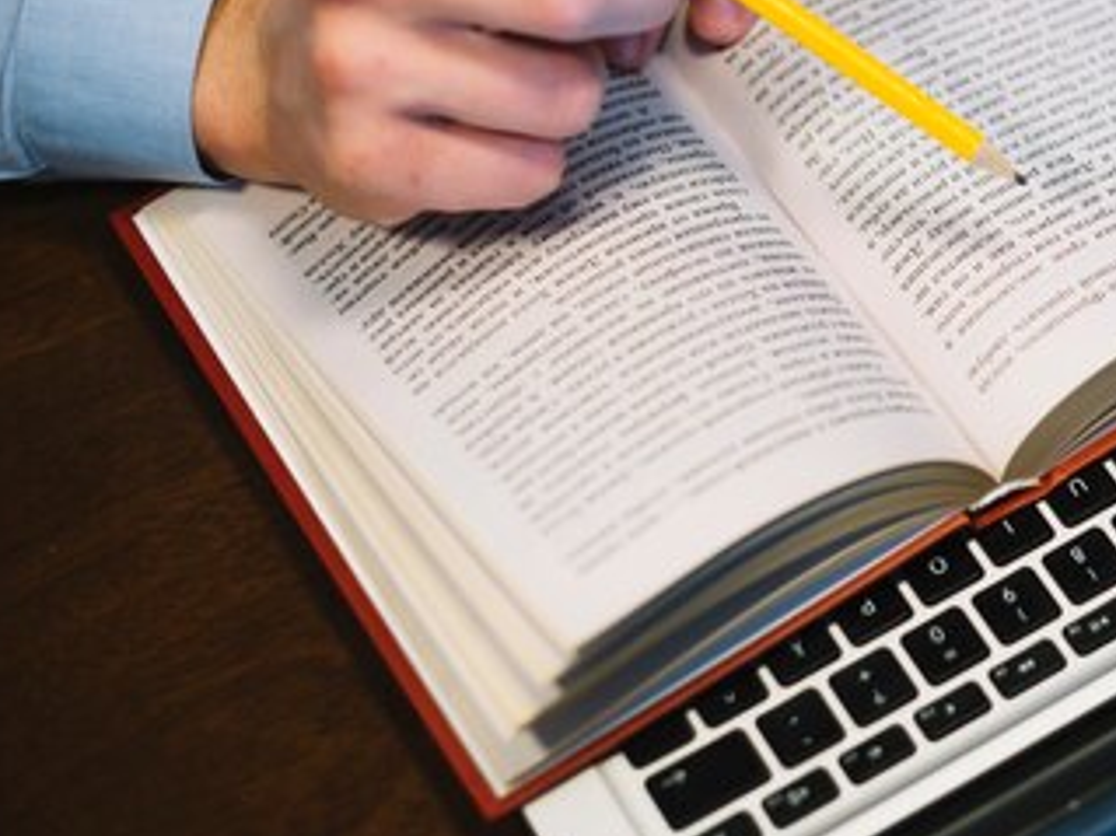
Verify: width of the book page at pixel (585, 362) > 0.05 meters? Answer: yes
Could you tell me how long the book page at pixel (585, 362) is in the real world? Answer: about 0.197 meters
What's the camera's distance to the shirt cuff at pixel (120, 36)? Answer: about 0.852 meters
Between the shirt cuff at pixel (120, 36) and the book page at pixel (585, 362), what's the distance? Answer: about 0.155 meters
